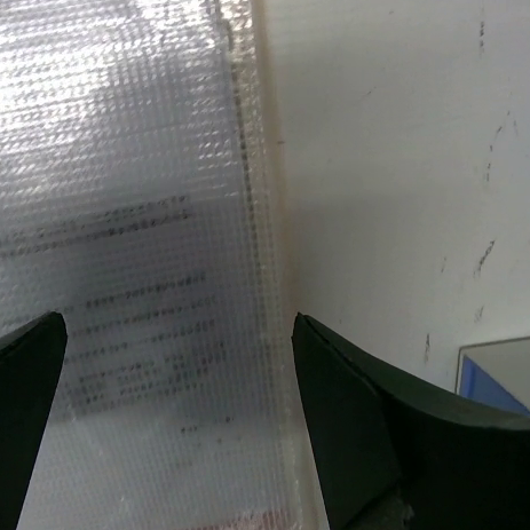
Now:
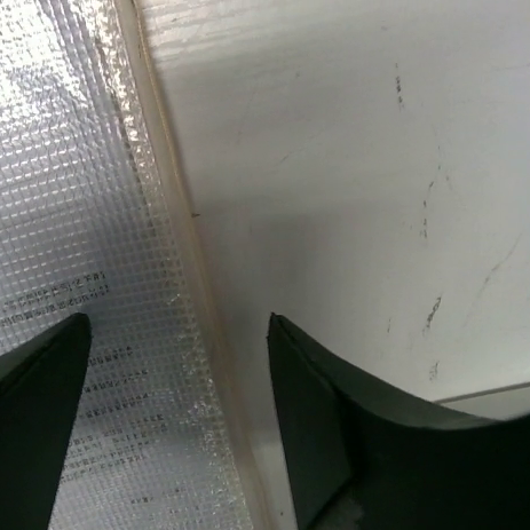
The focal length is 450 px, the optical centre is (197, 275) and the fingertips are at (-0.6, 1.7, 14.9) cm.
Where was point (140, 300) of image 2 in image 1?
[220, 224]
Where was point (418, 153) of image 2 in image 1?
[491, 98]
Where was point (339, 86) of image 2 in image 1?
[427, 26]
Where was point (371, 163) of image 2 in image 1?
[447, 104]
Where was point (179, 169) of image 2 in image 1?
[272, 96]
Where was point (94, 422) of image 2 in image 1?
[157, 347]
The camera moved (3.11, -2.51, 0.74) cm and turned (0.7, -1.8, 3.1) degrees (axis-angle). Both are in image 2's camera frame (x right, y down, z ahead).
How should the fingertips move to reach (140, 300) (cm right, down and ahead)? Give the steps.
Same point in image 1: (220, 224)
Lens distortion: small
With the camera's turn undone = (220, 224) rotated by (-0.7, 1.8, -3.1) degrees = (232, 228)
Shift in x = 232 − 140 = 92 px
Pixels from centre = 232 − 197 = 35 px
Depth = (focal length × move right − pixels from centre × move ahead) / shift = (450 × 3.11 − 35 × 0.74) / 92 = (1399.5 − 25.9) / 92 = 1373.6 / 92 = 14.9 cm
Right of the camera = (x − centre x) × depth / focal length = (140 − 197) × 14.9 / 450 = -1.9 cm
Down from the camera = (y − centre y) × depth / focal length = (300 − 275) × 14.9 / 450 = 0.8 cm
Offset = (right, down, depth) − fingertips = (-1.9, 0.8, 14.9) − (-0.6, 1.7, 14.9) = (-1.3, -0.9, 0.0) cm
Would the fingertips close on that exact spot? maybe
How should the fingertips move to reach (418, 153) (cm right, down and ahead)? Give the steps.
Same point in image 1: (491, 98)
Lens distortion: small
With the camera's turn undone = (491, 98) rotated by (-0.7, 1.8, -3.1) degrees = (500, 84)
Shift in x = 500 − 418 = 82 px
Pixels from centre = 500 − 197 = 303 px
Depth = (focal length × move right − pixels from centre × move ahead) / shift = (450 × 3.11 − 303 × 0.74) / 82 = (1399.5 − 224.22) / 82 = 1175.28 / 82 = 14.3 cm
Right of the camera = (x − centre x) × depth / focal length = (418 − 197) × 14.3 / 450 = 7.0 cm
Down from the camera = (y − centre y) × depth / focal length = (153 − 275) × 14.3 / 450 = -3.9 cm
Offset = (right, down, depth) − fingertips = (7.0, -3.9, 14.3) − (-0.6, 1.7, 14.9) = (7.6, -5.6, -0.6) cm
Would the fingertips close on that exact spot? no
